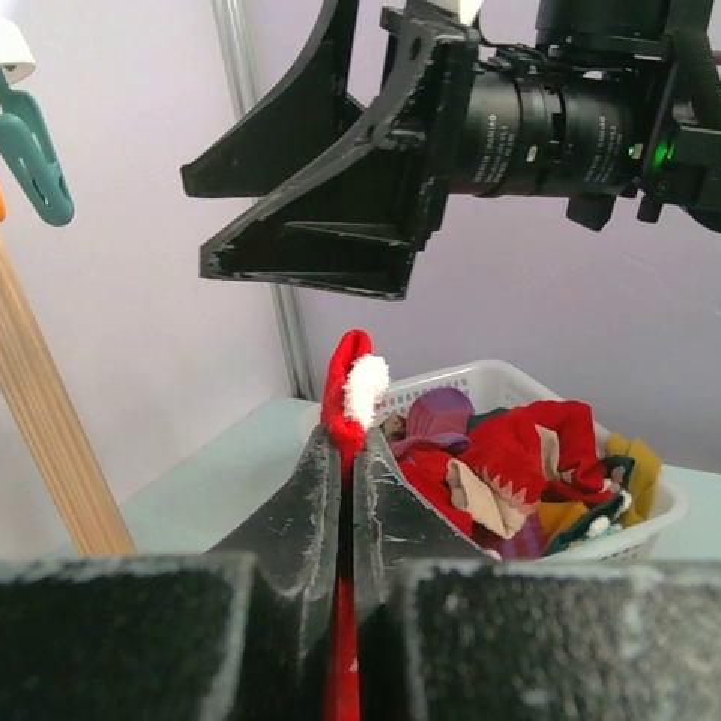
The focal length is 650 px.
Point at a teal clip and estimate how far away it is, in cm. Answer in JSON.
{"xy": [15, 128], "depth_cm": 27.9}
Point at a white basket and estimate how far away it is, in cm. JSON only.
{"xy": [497, 386], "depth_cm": 77.4}
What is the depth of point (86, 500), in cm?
55.9
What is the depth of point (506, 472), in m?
0.539
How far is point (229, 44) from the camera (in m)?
0.852
